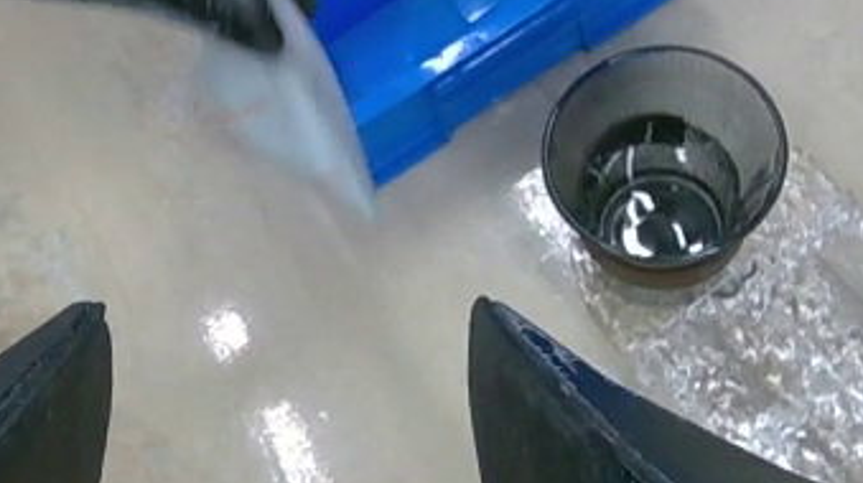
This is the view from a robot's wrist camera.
Question: Are the gripper fingertips closer than 0.7 m to the dark cup?
Answer: Yes

